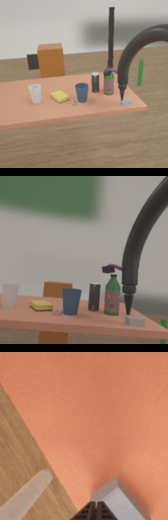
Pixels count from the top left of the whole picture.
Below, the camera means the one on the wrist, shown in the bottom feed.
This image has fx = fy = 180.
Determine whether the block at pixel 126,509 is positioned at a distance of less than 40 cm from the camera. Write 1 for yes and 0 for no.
1
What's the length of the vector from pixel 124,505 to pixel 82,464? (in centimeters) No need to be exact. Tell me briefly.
That's roughly 6 cm.
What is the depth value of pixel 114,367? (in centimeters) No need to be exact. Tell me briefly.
17 cm.
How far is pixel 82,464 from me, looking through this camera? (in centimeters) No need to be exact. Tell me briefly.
Approximately 19 cm.
